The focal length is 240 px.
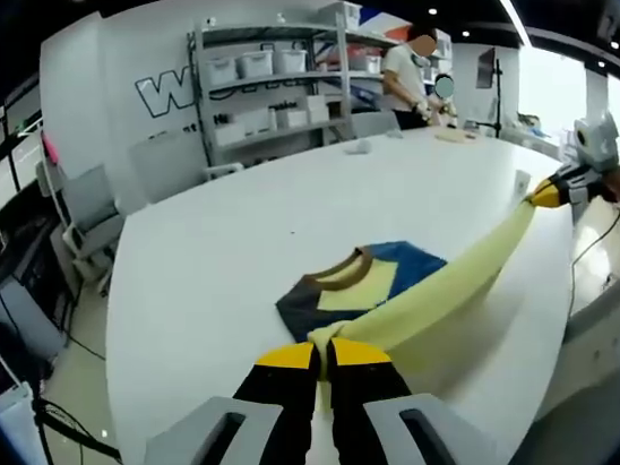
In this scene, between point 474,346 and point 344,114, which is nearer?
point 474,346

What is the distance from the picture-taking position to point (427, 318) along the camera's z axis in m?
0.140

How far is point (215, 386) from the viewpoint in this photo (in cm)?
26.1

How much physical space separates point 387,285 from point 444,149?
1022mm

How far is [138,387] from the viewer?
0.796 ft

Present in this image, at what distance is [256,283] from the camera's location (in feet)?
1.405

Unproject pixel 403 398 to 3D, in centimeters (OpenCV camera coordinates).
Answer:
(2.8, 5.2, 5.7)

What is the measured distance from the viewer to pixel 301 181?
2.696 ft

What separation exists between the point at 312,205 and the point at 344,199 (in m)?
0.092

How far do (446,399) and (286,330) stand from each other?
24.6 centimetres

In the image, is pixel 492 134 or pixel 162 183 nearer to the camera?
pixel 162 183

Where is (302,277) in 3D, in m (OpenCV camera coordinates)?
(-0.013, 0.080, 0.419)

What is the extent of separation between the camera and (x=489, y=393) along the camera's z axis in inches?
7.46

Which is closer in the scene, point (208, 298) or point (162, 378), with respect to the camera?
point (162, 378)

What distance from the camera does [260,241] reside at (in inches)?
21.34

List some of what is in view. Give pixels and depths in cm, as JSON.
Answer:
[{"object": "white table", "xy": [211, 255], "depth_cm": 51.8}, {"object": "shirt", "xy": [364, 289], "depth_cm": 38.4}, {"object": "person", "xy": [413, 65], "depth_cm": 139.1}]

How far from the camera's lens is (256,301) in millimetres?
392

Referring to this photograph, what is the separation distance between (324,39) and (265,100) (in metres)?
1.221
